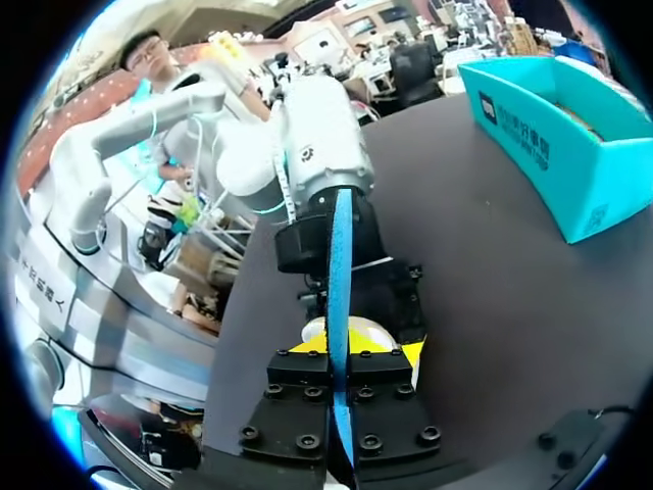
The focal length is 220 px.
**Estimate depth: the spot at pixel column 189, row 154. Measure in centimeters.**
53.8 centimeters, roughly.

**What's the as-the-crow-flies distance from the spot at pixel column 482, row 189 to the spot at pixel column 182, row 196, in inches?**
~86.6 inches

